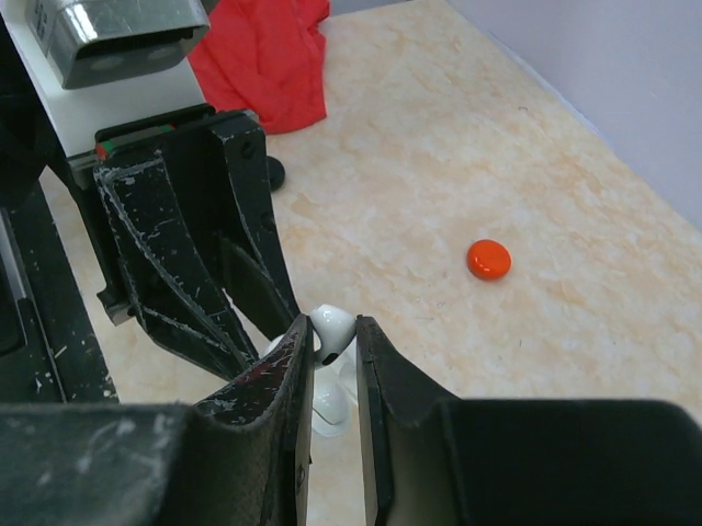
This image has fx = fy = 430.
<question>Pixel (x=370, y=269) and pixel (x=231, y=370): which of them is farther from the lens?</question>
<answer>Pixel (x=370, y=269)</answer>
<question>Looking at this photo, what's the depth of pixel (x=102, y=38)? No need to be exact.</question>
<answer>~11 centimeters</answer>
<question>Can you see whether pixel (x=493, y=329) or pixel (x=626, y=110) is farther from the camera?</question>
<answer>Pixel (x=626, y=110)</answer>
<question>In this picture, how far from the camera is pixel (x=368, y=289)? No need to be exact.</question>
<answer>~45 centimeters</answer>
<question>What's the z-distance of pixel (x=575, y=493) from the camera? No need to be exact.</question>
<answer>~3 centimeters</answer>
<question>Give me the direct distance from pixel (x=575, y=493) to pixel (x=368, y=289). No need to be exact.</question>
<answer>~42 centimeters</answer>
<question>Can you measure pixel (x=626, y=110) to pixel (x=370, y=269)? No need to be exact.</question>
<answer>~45 centimeters</answer>
